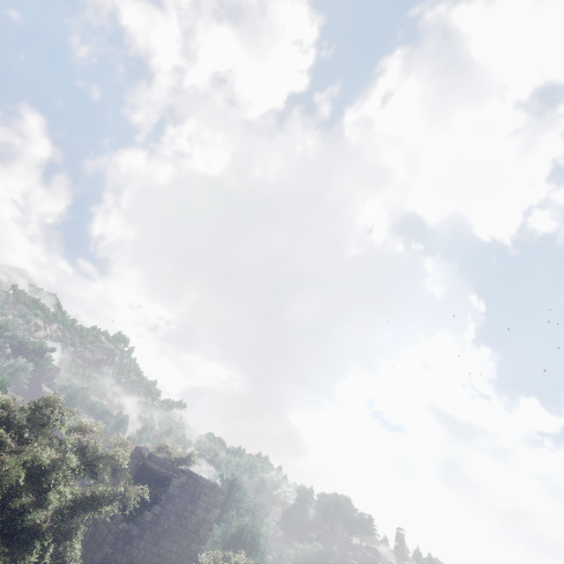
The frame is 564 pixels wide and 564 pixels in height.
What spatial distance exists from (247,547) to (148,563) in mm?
16769

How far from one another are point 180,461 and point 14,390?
86.1 metres

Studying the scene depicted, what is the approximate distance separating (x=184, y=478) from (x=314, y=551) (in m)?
77.1

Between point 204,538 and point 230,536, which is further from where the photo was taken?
point 230,536

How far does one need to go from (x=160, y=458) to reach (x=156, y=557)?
7.24 meters

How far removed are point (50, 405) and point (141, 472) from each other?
14.7m

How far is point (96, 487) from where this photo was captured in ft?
36.7

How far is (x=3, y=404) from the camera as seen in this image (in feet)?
32.9

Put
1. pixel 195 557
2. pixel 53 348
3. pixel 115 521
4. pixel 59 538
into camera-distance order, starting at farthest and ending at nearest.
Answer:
pixel 53 348, pixel 195 557, pixel 115 521, pixel 59 538

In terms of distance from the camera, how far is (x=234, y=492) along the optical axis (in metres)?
42.7

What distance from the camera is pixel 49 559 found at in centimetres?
1073

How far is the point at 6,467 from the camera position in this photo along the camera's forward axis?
7.42 metres

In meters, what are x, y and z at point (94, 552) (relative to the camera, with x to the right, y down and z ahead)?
(-11.16, 16.16, 16.81)

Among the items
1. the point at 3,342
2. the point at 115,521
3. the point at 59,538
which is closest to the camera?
the point at 59,538

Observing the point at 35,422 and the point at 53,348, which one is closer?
the point at 35,422

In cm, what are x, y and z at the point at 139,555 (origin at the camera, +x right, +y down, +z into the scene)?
(-852, 1637, 1688)

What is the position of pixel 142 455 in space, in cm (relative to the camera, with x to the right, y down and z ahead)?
(-1065, 1320, 2150)

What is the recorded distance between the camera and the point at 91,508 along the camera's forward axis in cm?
1119

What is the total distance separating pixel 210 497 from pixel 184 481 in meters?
2.48

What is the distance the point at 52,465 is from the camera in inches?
386

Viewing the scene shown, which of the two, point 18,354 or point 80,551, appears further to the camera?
point 18,354

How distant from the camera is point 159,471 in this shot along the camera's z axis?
1936 cm

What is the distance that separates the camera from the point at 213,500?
20.5 metres
